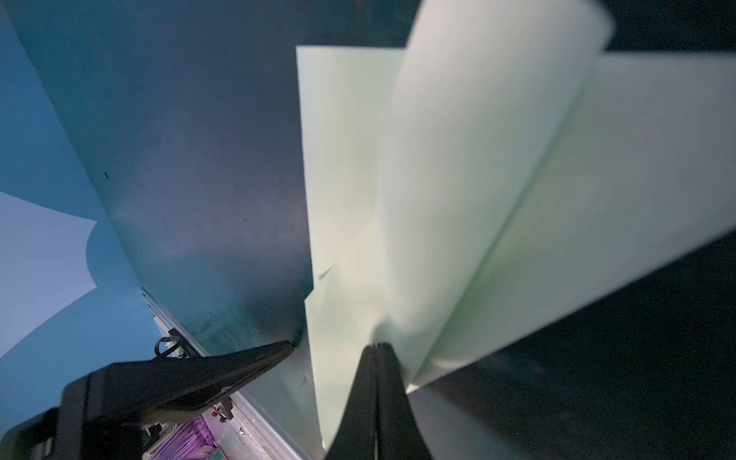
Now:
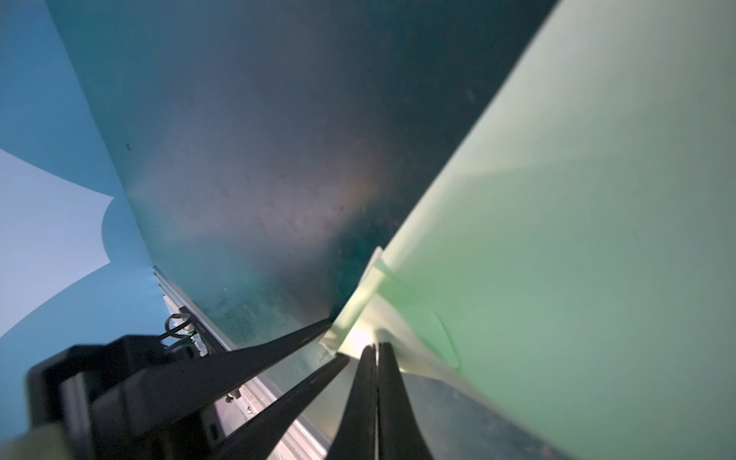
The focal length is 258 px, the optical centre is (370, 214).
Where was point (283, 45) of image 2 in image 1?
[228, 103]
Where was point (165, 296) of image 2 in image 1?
[155, 316]
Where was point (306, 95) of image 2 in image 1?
[253, 150]
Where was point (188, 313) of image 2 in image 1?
[177, 336]
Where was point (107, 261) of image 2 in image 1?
[94, 286]
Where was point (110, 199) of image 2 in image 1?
[94, 223]
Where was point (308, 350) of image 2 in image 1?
[287, 379]
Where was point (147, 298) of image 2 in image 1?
[137, 319]
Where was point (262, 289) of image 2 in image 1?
[239, 320]
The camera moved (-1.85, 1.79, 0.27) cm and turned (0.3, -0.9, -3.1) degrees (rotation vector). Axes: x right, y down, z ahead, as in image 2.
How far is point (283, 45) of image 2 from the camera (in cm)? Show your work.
Match in image 1: (228, 103)
Lens distortion: small, but non-square pixels can throw off triangulation
Depth by eye ≈ 10.0 cm
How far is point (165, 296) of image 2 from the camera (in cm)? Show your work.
Match in image 1: (155, 316)
Lens distortion: small
Without the rotation = (155, 316) rotated by (-0.3, 0.9, 3.1) degrees = (156, 305)
Parallax in x = 156 − 165 = -9 px, too small to triangulate
Depth by eye ≈ 59.5 cm
